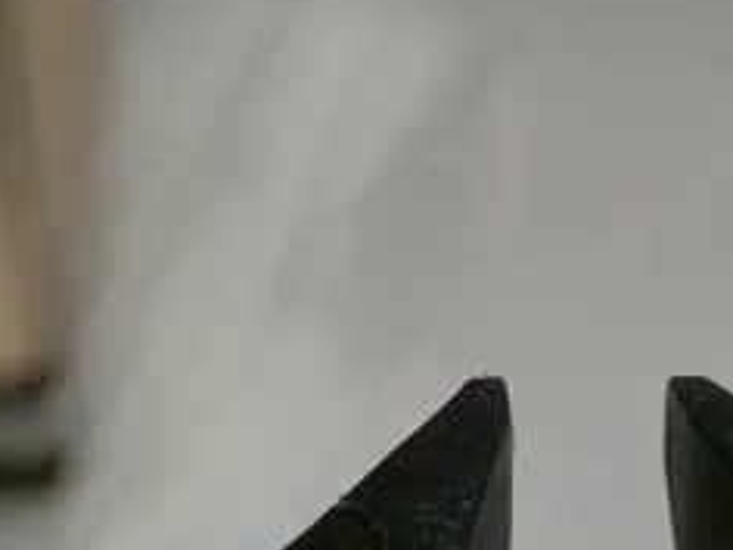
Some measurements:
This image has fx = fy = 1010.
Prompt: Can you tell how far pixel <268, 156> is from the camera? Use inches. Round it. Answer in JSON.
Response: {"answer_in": 15}

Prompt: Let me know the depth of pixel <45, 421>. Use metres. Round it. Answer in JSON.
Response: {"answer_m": 0.26}

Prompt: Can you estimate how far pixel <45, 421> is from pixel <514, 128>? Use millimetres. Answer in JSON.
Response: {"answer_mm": 237}

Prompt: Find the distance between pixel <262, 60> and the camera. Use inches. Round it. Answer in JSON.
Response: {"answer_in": 17}

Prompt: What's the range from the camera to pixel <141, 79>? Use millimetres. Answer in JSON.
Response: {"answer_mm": 416}

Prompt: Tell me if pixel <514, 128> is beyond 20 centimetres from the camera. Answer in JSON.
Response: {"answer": true}

